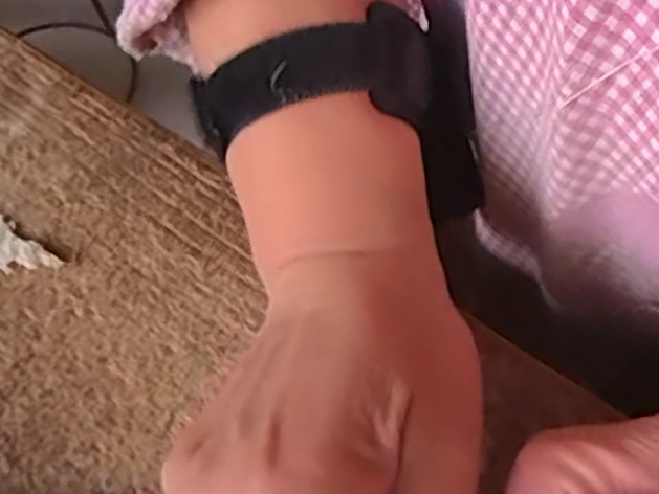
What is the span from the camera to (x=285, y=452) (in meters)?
0.180

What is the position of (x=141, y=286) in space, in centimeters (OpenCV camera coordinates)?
(-6.8, 1.4, 29.9)

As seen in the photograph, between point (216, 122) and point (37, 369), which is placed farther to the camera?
point (37, 369)

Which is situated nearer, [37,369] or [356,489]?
[356,489]

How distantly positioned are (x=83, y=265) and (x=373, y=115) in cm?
14.1

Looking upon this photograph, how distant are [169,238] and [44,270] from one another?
0.046 m

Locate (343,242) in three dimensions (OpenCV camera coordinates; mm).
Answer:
(4, -2, 220)

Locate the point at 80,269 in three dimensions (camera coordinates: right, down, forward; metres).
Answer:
(-0.092, 0.007, 0.305)

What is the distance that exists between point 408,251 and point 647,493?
8.7 cm

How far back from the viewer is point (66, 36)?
164.6 centimetres

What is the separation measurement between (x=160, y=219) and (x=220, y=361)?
6.4 cm

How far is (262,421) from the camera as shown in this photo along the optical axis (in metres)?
0.192

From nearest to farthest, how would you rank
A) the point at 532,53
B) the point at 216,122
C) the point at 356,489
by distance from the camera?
the point at 356,489, the point at 532,53, the point at 216,122

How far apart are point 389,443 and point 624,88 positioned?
0.334 feet

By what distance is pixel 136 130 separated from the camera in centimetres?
33.4

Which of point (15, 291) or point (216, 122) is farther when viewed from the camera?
point (15, 291)

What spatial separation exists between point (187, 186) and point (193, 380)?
7.9 centimetres

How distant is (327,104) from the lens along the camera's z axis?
219mm

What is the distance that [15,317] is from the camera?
29.8 centimetres

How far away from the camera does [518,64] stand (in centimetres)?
21.2

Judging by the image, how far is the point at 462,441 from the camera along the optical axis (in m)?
0.187

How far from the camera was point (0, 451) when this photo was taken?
0.276 meters

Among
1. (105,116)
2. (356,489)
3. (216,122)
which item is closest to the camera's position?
(356,489)
